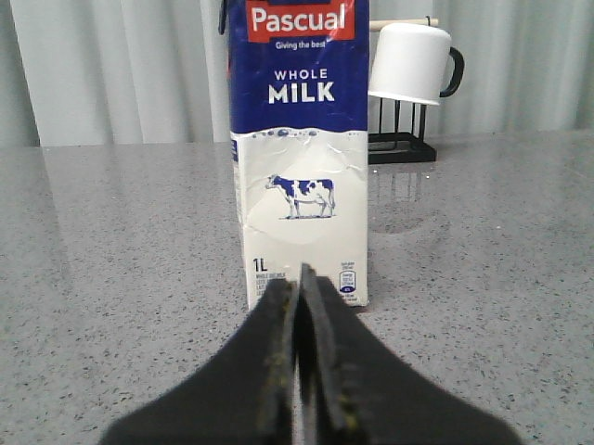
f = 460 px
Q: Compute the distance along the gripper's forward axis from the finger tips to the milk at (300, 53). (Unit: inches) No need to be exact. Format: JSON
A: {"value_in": 6}
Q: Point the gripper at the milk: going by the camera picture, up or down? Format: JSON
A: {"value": "up"}
